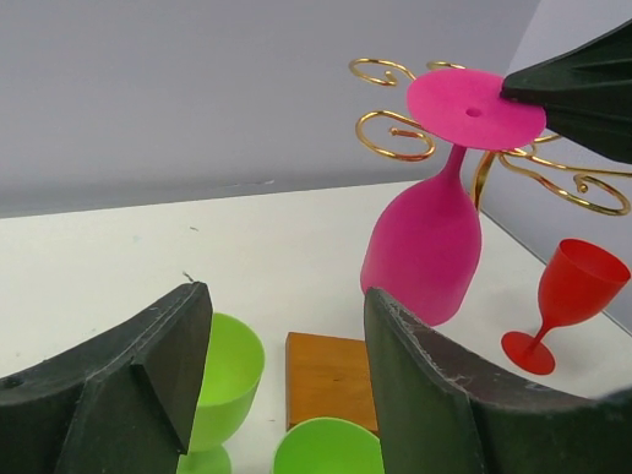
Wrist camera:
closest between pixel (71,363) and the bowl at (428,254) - Pixel (71,363).
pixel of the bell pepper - Can't see any bell pepper.
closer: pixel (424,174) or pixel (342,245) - Pixel (342,245).
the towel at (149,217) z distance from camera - Not in view.
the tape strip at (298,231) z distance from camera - Not found.
